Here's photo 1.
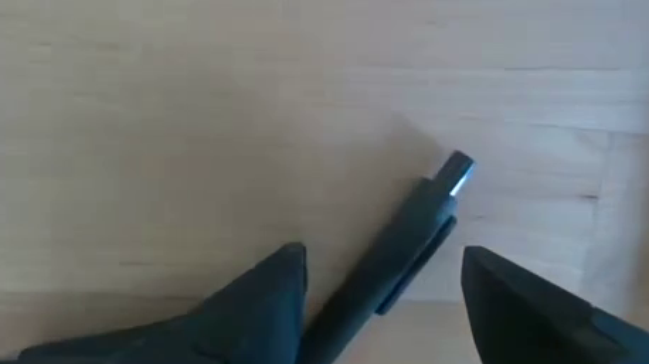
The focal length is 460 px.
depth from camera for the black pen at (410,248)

94 millimetres or so.

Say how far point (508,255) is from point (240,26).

About 72 millimetres, straight-line.

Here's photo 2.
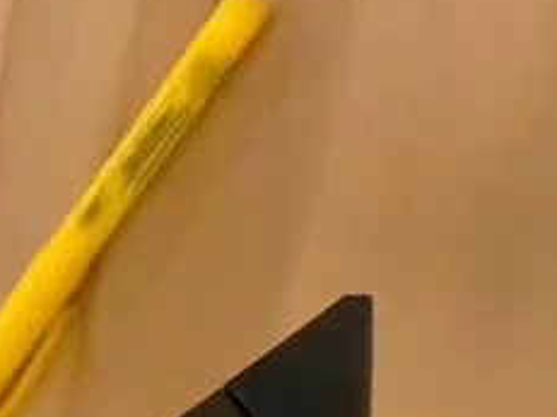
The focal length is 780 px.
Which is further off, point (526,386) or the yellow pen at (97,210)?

The yellow pen at (97,210).

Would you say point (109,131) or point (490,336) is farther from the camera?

Point (109,131) lies farther out.

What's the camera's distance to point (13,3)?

It's roughly 184 millimetres from the lens.

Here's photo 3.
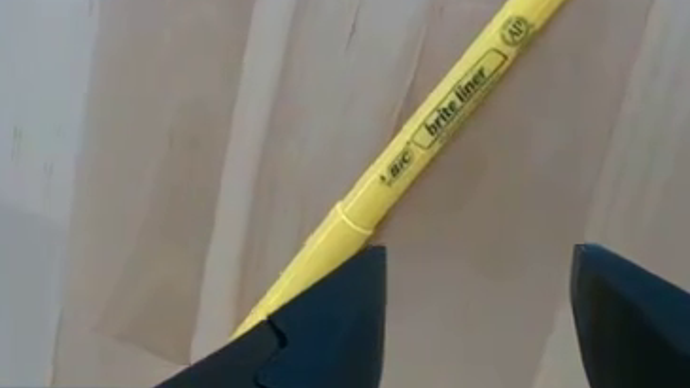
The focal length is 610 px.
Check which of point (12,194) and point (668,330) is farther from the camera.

Point (12,194) lies farther out.

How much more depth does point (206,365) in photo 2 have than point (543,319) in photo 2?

by 32 millimetres

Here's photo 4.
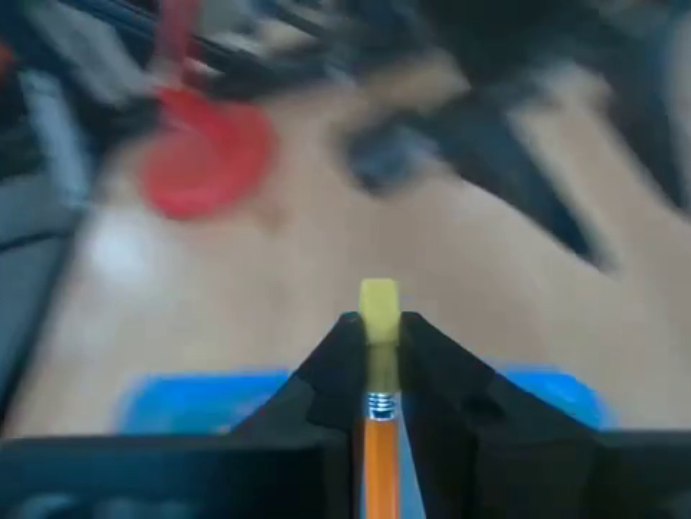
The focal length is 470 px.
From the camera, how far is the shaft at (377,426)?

Its depth is about 105 millimetres.

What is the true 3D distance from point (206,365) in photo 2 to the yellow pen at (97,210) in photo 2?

The distance is about 41 millimetres.

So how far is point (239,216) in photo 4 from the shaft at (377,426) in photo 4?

356 millimetres or so.

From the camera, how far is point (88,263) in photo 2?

About 183 millimetres from the camera.

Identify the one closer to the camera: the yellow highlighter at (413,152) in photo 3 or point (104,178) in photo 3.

The yellow highlighter at (413,152) in photo 3, I think.

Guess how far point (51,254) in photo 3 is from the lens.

187 millimetres, roughly.

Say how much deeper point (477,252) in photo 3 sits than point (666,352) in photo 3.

Point (477,252) in photo 3 is 73 millimetres farther back.

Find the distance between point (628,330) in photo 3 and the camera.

79 millimetres.

